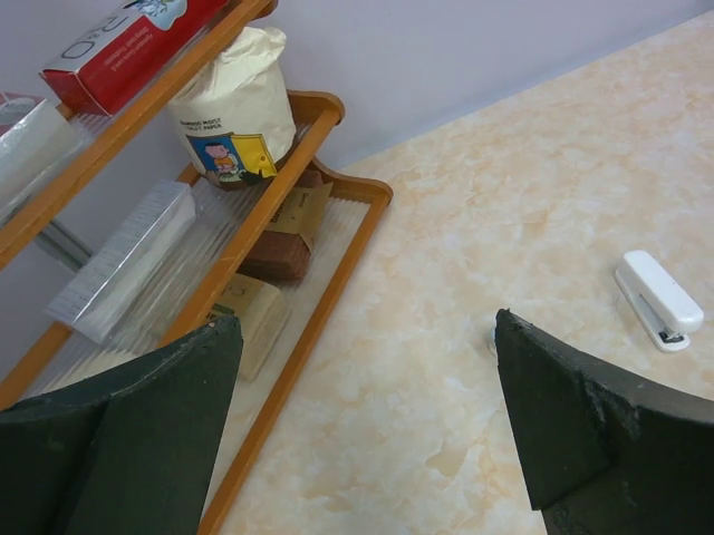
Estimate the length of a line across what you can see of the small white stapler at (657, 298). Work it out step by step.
True size ~ 5.1 cm
Edges: (638, 317), (676, 282)
Apparent size = sqrt((676 - 638)**2 + (317 - 282)**2) = 52 px
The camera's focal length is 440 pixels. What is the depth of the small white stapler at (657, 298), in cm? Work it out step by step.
Depth = focal length * true size / apparent size = 440 * 5.1 / 52 = 43.2 cm
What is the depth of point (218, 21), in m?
0.42
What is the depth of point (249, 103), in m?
0.40
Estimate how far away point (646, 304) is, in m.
0.45
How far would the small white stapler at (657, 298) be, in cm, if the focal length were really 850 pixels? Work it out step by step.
Depth = focal length * true size / apparent size = 850 * 5.1 / 52 = 83.4 cm
